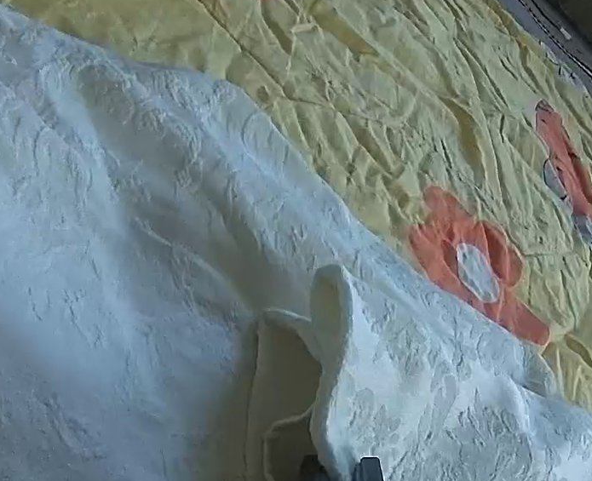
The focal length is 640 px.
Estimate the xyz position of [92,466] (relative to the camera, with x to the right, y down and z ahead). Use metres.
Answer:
(-0.043, 0.046, 0.123)

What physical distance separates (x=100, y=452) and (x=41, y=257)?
4.9cm

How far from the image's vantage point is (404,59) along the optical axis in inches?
15.61

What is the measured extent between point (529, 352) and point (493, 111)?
0.25 m

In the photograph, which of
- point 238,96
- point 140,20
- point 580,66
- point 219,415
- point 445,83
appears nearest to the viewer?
point 219,415

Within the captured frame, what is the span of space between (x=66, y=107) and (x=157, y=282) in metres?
0.06

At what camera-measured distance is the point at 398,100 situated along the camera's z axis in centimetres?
35.7

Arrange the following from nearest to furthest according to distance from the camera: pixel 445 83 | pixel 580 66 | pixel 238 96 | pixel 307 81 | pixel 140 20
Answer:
pixel 238 96
pixel 140 20
pixel 307 81
pixel 445 83
pixel 580 66

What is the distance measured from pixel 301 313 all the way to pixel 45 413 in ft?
0.29

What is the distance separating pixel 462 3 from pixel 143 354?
23.12 inches

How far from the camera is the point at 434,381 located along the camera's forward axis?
189 millimetres

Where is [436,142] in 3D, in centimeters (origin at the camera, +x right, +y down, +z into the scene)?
(8.1, -5.8, 36.2)

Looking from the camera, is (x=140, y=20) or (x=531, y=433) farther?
(x=140, y=20)

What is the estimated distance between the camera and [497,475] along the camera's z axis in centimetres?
19.8

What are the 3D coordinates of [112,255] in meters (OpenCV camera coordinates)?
(-0.048, 0.003, 0.160)

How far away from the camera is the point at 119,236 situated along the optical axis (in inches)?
6.47

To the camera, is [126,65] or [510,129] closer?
[126,65]

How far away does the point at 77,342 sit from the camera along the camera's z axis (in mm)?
140

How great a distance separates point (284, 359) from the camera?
0.555 feet

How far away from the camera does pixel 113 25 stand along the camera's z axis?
0.23 metres

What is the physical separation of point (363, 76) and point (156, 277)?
21.8 cm

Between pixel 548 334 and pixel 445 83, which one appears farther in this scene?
pixel 445 83

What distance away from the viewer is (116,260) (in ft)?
0.53
